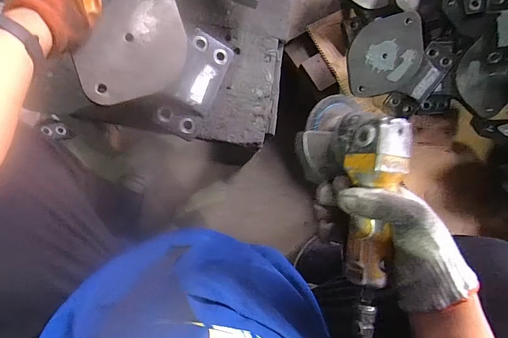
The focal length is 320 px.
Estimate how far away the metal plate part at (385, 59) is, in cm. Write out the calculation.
Endpoints: (385, 16), (385, 94)
Real size ≈ 15.4 cm
Size in the image = 94 − 16 = 78 px
Depth = focal length × real size ÷ size in the image = 320 × 15.4 ÷ 78 = 63.2 cm
